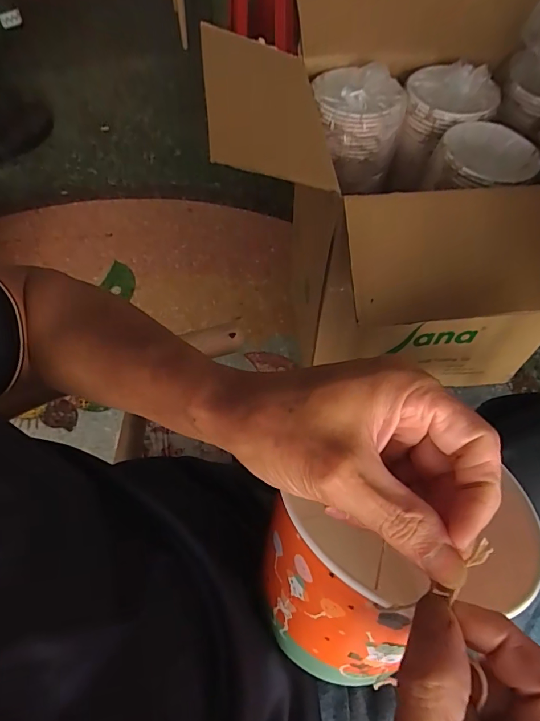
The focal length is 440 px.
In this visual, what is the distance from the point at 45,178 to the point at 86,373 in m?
1.778

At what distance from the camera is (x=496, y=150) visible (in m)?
0.800

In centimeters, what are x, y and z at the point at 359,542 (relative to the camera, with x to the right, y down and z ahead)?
(4.5, 9.1, 20.7)

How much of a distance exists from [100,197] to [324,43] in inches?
36.33

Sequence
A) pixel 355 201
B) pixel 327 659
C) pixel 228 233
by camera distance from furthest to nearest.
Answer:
pixel 228 233 > pixel 355 201 > pixel 327 659

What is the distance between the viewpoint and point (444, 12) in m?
1.048

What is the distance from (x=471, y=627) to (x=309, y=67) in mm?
954

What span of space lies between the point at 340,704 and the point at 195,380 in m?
0.266

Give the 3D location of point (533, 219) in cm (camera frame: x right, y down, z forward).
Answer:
(38.0, -19.7, 64.9)

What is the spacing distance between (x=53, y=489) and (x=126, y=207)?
155.2 cm

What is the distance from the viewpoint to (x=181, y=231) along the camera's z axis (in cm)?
156.4

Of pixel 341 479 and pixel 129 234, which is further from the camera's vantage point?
pixel 129 234

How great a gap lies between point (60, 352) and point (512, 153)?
817mm

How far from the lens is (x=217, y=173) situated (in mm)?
1698

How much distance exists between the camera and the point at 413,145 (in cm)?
84.1

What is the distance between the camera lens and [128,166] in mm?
1783

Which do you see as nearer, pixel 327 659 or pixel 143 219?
pixel 327 659

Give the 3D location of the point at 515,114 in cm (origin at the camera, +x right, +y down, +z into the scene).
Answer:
(45.4, -44.5, 85.6)

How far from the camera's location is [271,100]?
86.2cm

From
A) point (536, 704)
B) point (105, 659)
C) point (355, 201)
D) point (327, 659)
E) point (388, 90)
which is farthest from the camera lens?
point (388, 90)

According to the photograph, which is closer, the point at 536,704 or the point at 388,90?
the point at 536,704

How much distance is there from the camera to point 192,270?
1.504m

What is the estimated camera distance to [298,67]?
832 mm
